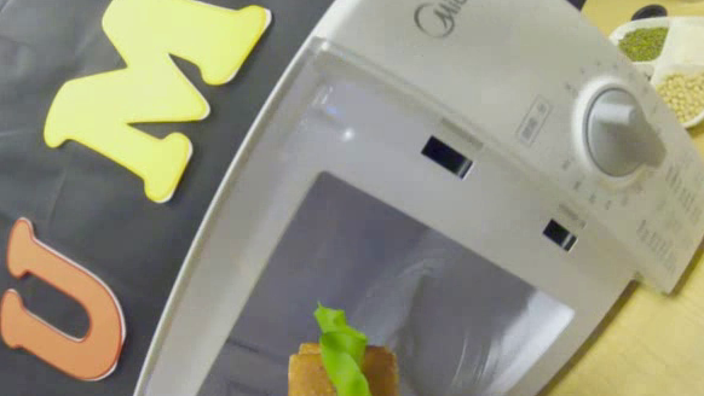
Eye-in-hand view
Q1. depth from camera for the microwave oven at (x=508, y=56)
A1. 4.7 inches from the camera.

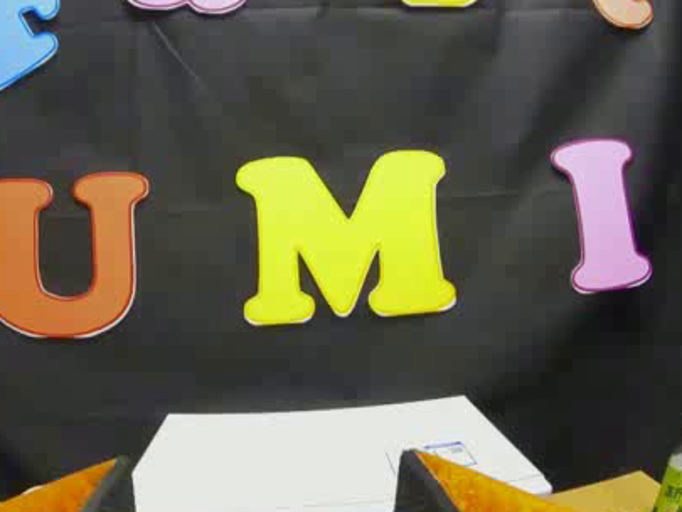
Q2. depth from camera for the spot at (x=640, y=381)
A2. 33.6 inches from the camera.

